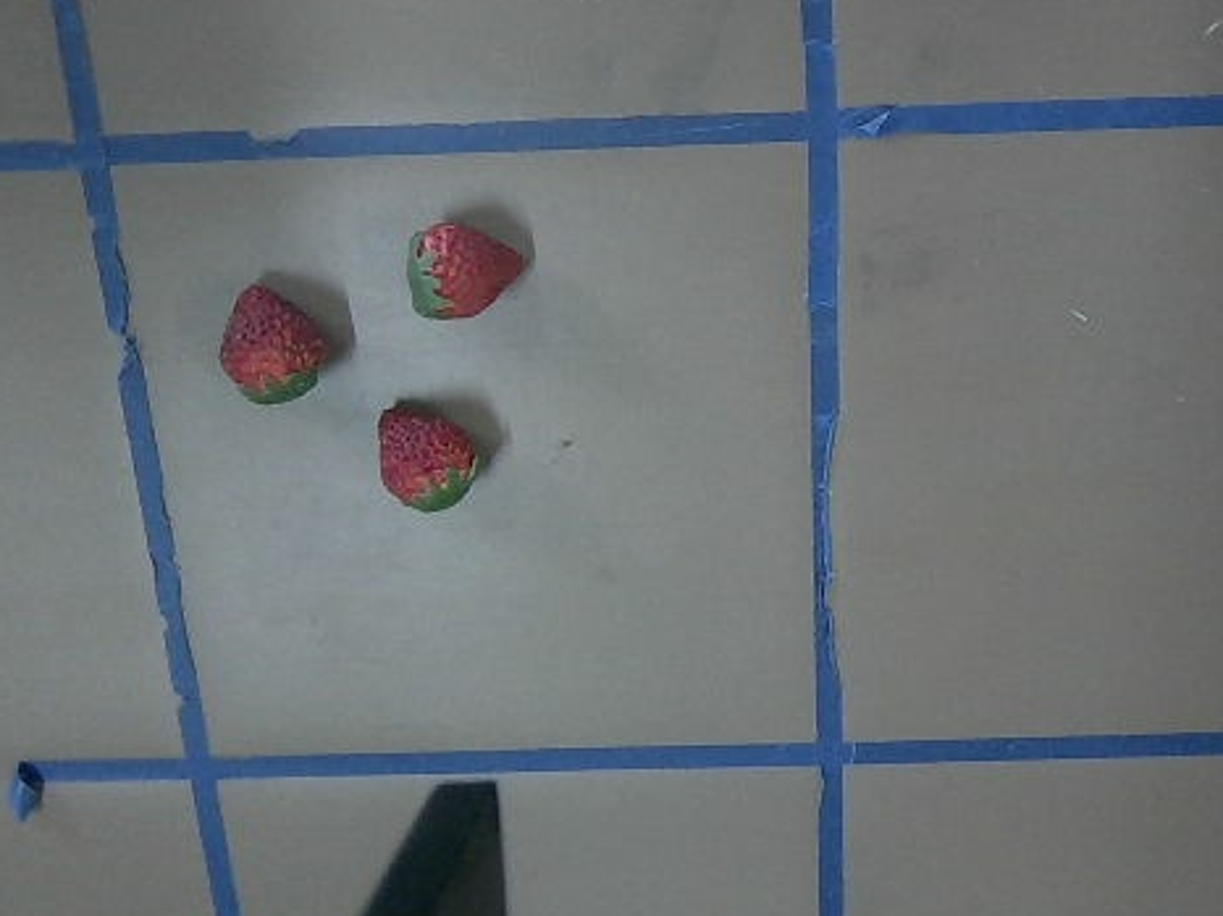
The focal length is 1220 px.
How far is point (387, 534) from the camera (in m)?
0.442
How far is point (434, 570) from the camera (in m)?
0.446
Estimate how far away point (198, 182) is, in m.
0.407
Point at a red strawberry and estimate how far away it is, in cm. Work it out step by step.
Location: (271, 345)
Opposite edges: (248, 397), (294, 306)
Span in pixels = √((294 - 248)² + (397 - 306)²) = 102 px
Real span ≈ 3.3 cm
Distance = focal length × real span / span in pixels = 1220 × 3.3 / 102 = 39.5 cm
